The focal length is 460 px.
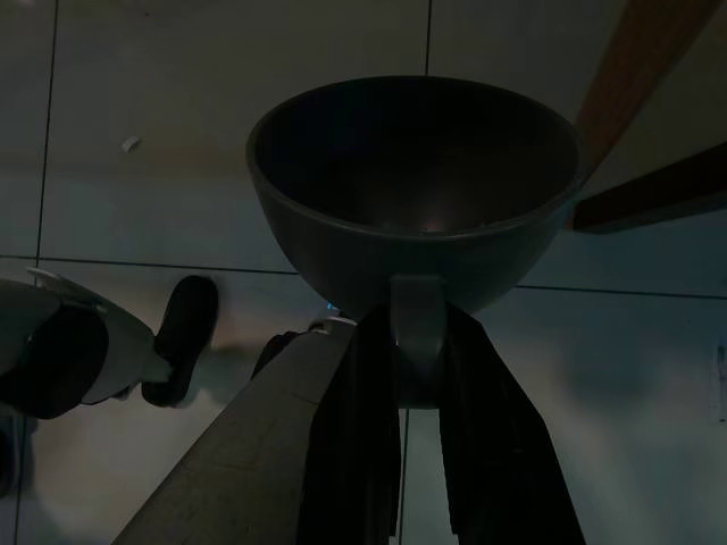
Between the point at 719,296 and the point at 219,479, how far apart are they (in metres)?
0.74

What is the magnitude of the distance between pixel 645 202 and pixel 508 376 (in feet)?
1.63

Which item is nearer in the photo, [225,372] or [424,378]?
[424,378]

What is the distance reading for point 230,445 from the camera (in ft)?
0.48

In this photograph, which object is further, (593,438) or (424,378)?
(593,438)

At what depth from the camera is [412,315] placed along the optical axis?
0.09 meters

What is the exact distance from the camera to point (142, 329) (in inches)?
18.54

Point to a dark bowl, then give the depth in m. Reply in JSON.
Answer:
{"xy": [414, 187], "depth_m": 0.188}

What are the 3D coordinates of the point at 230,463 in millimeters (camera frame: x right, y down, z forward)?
(-40, 61, 138)

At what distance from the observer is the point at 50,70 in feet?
2.38

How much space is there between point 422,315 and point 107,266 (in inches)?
27.40

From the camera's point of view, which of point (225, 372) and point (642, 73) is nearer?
point (642, 73)

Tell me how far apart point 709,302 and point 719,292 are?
2.1 cm

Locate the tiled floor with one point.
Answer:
(159,135)

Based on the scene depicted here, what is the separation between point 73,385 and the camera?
350 mm

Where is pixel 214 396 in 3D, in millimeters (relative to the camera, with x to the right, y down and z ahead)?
(-220, 196, 672)

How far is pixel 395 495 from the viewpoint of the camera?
0.254 feet

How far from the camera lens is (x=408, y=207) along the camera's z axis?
7.54 inches

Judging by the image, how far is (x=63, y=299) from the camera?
36.1 cm
